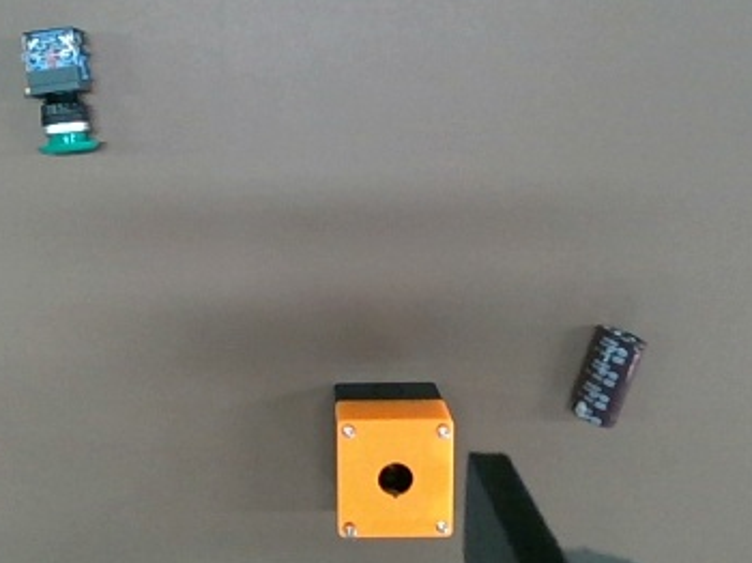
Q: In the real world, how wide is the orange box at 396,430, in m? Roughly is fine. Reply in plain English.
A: The orange box at 396,430 is roughly 0.07 m across.
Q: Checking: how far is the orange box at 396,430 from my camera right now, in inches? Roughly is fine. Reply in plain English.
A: The orange box at 396,430 lies at roughly 20 in from the camera.
